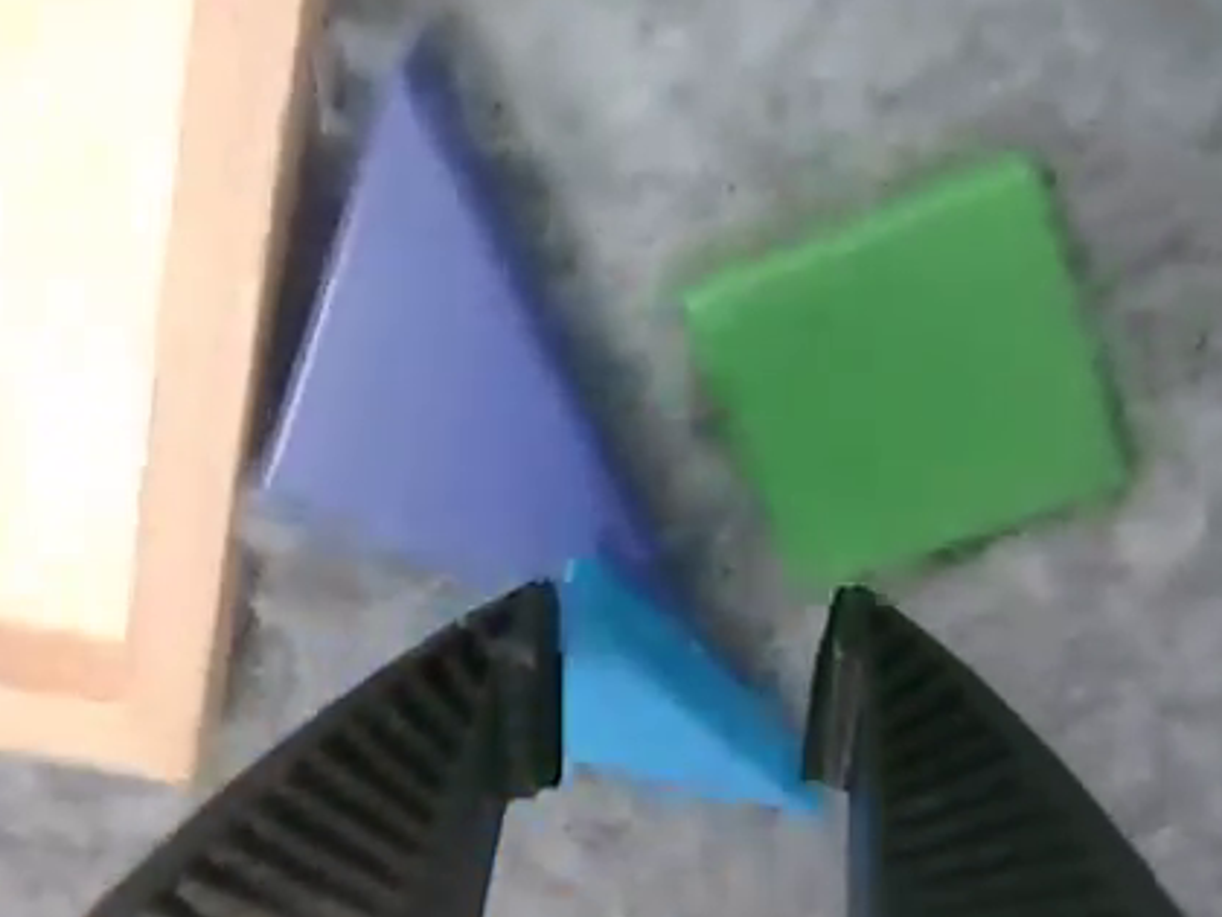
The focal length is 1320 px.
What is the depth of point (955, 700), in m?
0.110
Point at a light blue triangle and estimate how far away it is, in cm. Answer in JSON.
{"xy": [656, 700], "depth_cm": 13.7}
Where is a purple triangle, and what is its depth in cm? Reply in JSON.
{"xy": [440, 376], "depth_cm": 13.1}
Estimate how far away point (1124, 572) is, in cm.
14.7
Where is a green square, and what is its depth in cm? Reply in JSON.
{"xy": [912, 376], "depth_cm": 13.3}
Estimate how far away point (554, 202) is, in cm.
12.9
